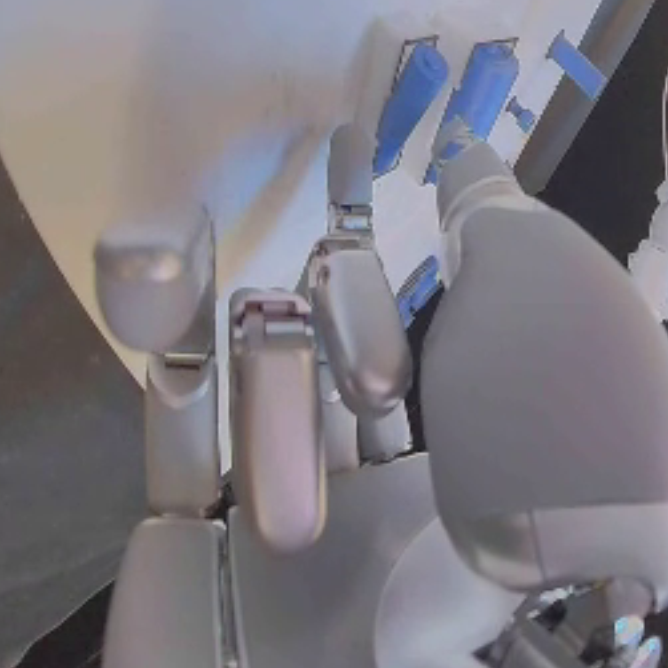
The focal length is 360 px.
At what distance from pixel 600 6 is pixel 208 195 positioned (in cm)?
34.0

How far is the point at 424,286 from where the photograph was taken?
345 millimetres

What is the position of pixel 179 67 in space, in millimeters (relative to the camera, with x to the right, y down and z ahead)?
(-40, -48, 74)

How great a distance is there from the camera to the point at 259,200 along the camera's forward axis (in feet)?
0.417

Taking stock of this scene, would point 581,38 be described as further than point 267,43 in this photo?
Yes

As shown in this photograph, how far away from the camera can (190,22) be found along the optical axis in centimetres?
6.7

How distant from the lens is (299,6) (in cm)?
7.9

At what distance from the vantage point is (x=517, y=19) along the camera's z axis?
0.458 feet

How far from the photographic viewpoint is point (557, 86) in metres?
0.279

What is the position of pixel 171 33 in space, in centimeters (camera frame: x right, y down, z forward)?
(-4.0, -5.1, 6.6)

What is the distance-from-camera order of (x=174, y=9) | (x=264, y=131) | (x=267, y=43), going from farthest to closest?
1. (x=264, y=131)
2. (x=267, y=43)
3. (x=174, y=9)

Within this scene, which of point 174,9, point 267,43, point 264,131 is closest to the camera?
point 174,9

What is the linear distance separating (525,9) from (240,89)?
0.159 meters

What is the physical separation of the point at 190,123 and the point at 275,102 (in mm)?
27

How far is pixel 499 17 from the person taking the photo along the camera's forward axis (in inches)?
5.13

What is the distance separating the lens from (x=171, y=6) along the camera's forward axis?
6.2 centimetres

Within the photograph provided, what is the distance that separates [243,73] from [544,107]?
0.318 meters

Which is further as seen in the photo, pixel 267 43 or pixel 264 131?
pixel 264 131

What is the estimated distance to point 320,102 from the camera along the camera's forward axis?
11.1 centimetres

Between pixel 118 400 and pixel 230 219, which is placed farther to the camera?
pixel 118 400

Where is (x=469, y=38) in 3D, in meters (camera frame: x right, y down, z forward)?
(0.048, -0.088, 0.107)

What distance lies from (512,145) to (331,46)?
24.2 centimetres
